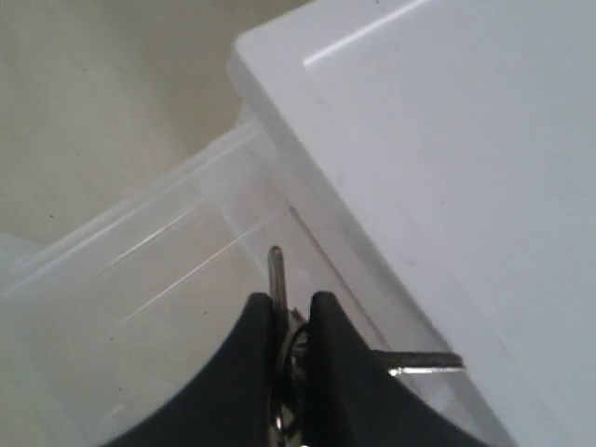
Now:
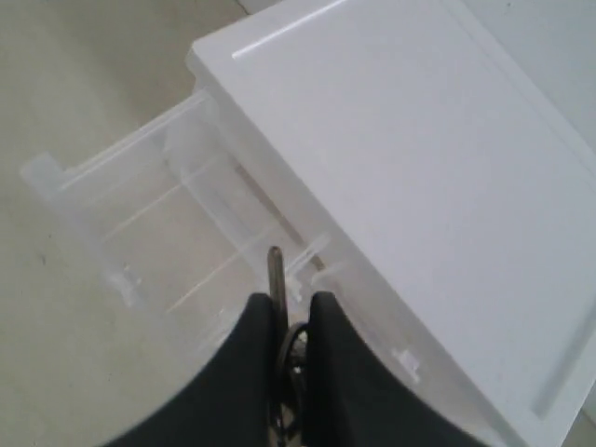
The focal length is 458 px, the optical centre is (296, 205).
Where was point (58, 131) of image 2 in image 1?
[75, 145]
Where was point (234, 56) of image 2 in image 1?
[306, 63]
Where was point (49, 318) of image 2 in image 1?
[45, 394]
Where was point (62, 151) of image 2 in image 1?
[79, 171]
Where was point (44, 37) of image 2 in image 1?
[67, 24]
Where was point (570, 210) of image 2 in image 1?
out of view
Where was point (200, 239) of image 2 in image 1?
[244, 292]
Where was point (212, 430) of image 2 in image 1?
on the gripper
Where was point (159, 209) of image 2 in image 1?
[194, 251]
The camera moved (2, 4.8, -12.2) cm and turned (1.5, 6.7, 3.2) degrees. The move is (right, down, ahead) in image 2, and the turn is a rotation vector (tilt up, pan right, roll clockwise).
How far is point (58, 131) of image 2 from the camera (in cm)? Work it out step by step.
Same point in image 1: (75, 145)
Lens distortion: small
Without the rotation = (75, 145) rotated by (-1.5, -6.7, -3.2) degrees = (3, 168)
Shift in x = 3 - 58 = -55 px
Pixels from centre = 3 - 296 = -293 px
Depth = (focal length * move right - pixels from centre * move ahead) / shift = (458 * 2 - (-293) * (-12.2)) / (-55) = (916 - 3574.6) / (-55) = -2658.6 / (-55) = 48.3 cm
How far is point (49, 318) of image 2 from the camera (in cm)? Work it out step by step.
Same point in image 1: (45, 394)
Lens distortion: small
Without the rotation = (45, 394) rotated by (-1.5, -6.7, -3.2) degrees = (-21, 440)
Shift in y = 440 - 318 = 122 px
Pixels from centre = 440 - 205 = 235 px
Depth = (focal length * move down - pixels from centre * move ahead) / shift = (458 * 4.8 - 235 * (-12.2)) / 122 = (2198.4 - (-2867)) / 122 = 5065.4 / 122 = 41.5 cm
